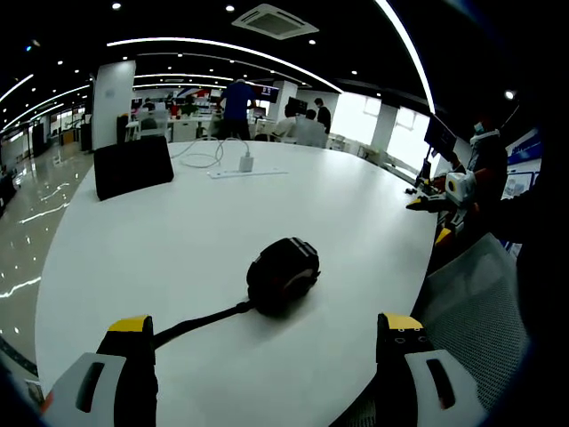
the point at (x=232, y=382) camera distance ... 0.138 m.
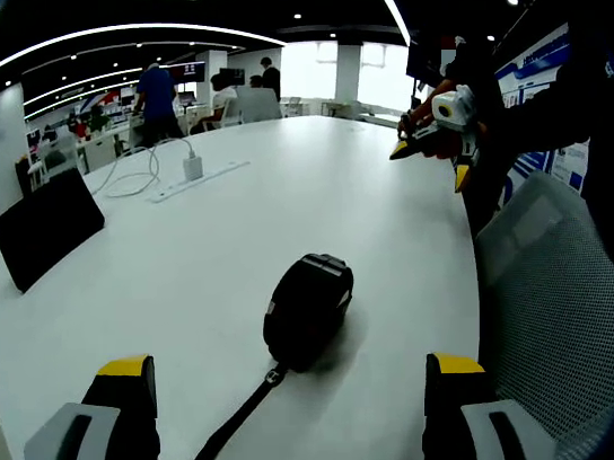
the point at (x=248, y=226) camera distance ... 0.364 m.
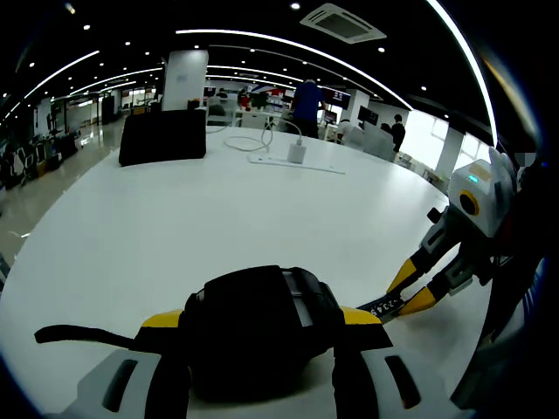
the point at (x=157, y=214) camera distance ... 0.221 m.
